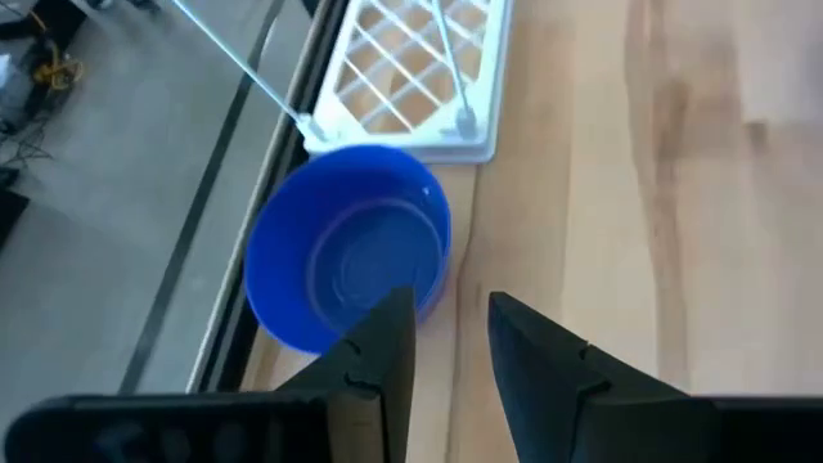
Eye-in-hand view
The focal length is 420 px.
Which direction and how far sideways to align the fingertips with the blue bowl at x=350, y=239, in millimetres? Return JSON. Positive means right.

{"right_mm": -53}

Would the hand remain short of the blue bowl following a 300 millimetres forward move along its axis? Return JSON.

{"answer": false}

